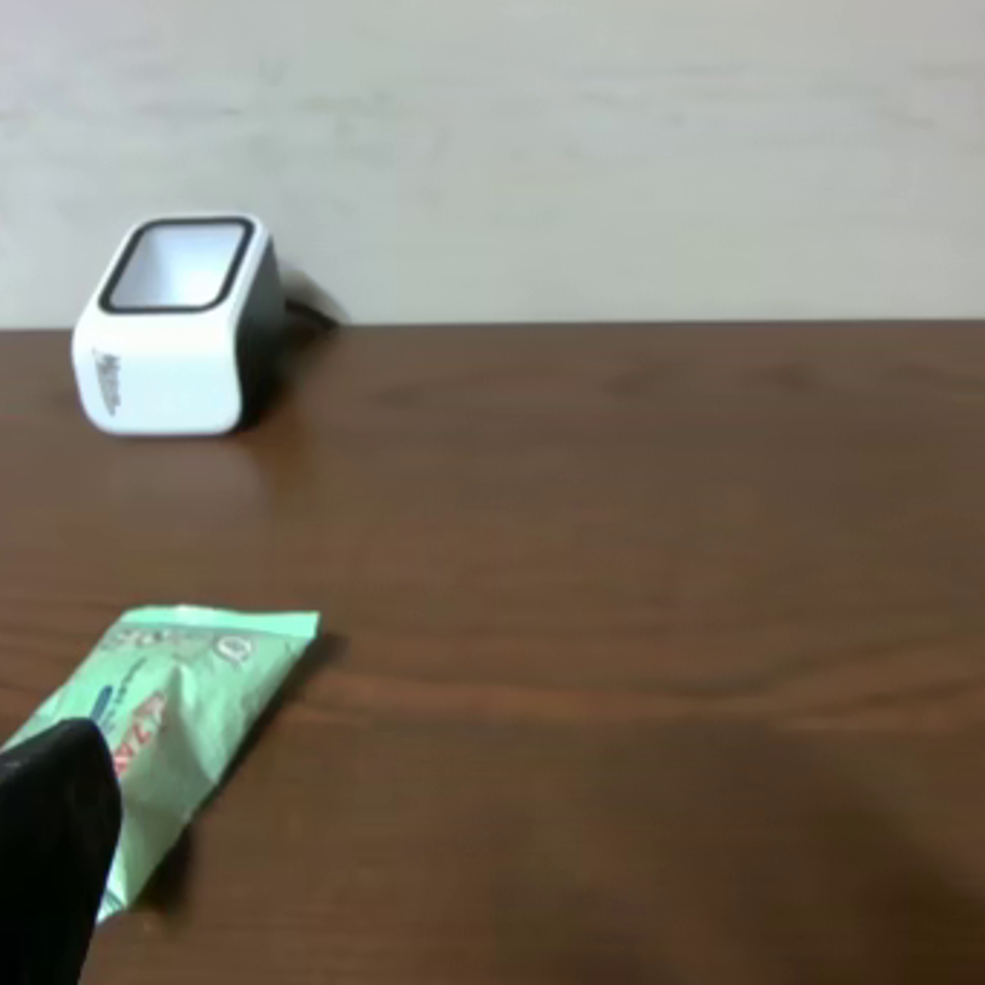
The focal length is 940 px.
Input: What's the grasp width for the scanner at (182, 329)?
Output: Roughly 11.2 centimetres
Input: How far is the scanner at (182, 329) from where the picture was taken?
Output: Roughly 46.2 centimetres
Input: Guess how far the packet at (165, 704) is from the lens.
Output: Roughly 28.6 centimetres
